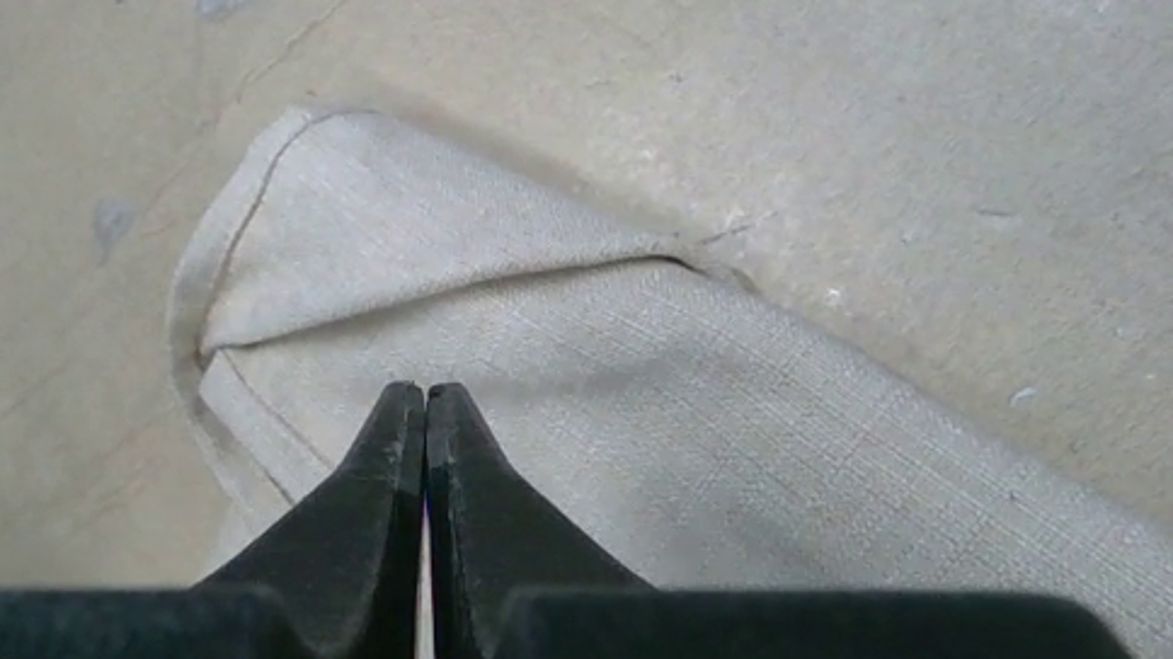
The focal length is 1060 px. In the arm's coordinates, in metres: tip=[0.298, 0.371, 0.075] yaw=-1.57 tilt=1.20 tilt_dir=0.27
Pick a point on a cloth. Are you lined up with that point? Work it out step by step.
Cloth: at (740, 454)
Spot straight below the gripper: (587, 430)
Gap right in the image ≈ 0.028 m
Gap up in the image ≈ -0.006 m
Image right, in the arm's axes = (cos(yaw), sin(yaw)) = (cos(-1.57), sin(-1.57)) = (0.001, -1.000)
Image up, in the arm's axes = (-sin(yaw), cos(yaw)) = (1.000, 0.001)
Move = gap right × image right + gap up × image up = 0.028 × (0.001, -1.000) + (-0.006) × (1.000, 0.001) = (-0.006, -0.028) m
Target = tip + move = (0.298, 0.371) + (-0.006, -0.028) = (0.292, 0.343) m
Distance to move = √((-0.006)² + (-0.028)²) = 0.029 m
Lined up (within 0.02 m)? 0.029 ≥ 0.02, so no
